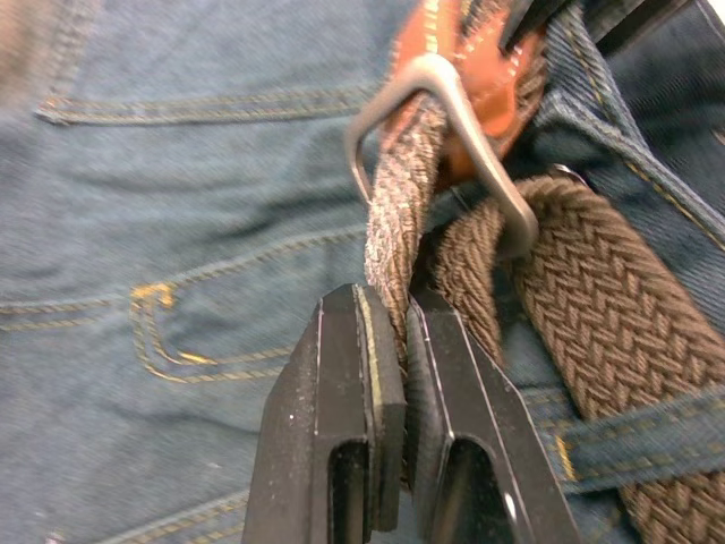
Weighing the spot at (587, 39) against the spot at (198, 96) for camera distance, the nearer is the spot at (587, 39).
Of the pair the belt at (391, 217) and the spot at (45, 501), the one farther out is the spot at (45, 501).
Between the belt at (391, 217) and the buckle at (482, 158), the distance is 2.2 centimetres.
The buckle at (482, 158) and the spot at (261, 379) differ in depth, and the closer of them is the buckle at (482, 158).
